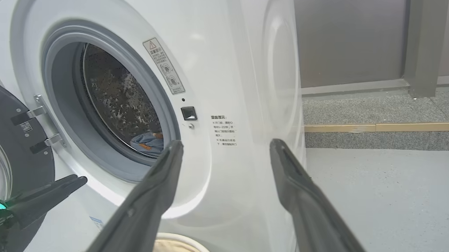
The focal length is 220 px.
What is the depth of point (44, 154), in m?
0.507
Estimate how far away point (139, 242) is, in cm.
6.3
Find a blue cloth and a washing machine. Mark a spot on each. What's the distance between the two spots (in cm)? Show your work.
Blue cloth: pixel (146, 143), depth ≈ 54.7 cm
Washing machine: pixel (138, 45), depth ≈ 31.4 cm
Gap in the image plane ≈ 18.9 cm
Depth gap = 54.7 - 31.4 = 23.3 cm
Distance = √(gap in the image plane² + depth gap²) = √(18.9² + 23.3²) = 30.0 cm
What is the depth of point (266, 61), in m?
0.352
